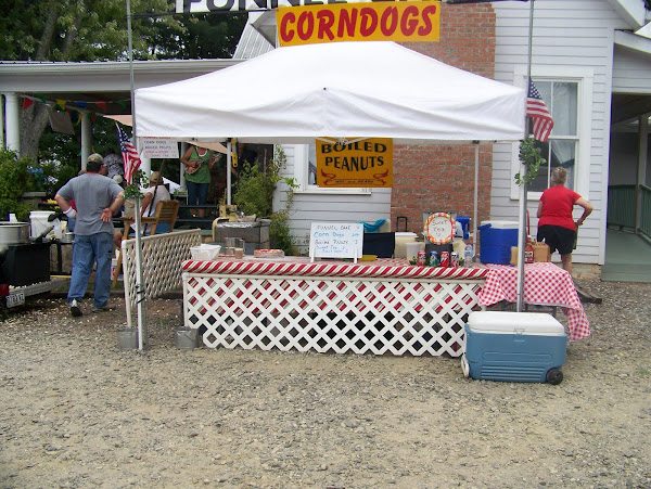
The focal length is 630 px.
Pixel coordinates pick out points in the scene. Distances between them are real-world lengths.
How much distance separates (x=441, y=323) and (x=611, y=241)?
293 inches

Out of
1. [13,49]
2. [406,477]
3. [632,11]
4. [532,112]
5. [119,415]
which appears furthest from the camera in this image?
[13,49]

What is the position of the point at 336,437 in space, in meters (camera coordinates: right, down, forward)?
(0.07, 1.21, 3.95)

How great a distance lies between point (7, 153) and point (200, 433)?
8.04m

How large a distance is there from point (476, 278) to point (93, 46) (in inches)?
619

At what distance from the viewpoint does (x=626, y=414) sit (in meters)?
4.40

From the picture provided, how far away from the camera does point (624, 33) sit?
9.49 metres

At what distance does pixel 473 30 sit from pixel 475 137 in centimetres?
477

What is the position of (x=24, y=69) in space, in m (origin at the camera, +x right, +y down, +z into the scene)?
(-4.86, -2.82, 10.15)

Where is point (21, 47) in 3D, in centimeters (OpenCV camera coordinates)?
(-837, -543, 1728)

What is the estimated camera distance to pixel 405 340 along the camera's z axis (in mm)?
5746

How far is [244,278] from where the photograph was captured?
229 inches

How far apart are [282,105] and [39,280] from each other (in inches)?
163

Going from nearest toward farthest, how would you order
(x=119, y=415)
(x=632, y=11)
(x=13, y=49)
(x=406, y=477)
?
(x=406, y=477), (x=119, y=415), (x=632, y=11), (x=13, y=49)

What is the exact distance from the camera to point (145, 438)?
12.9ft

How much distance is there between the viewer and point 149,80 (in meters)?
10.1

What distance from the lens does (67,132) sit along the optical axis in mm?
12461

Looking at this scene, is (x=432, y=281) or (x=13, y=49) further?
(x=13, y=49)

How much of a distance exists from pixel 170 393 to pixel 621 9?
853cm

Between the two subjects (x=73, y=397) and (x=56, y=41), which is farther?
(x=56, y=41)

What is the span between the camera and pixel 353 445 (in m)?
3.83

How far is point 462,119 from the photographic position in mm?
5191

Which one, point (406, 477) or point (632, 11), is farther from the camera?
point (632, 11)
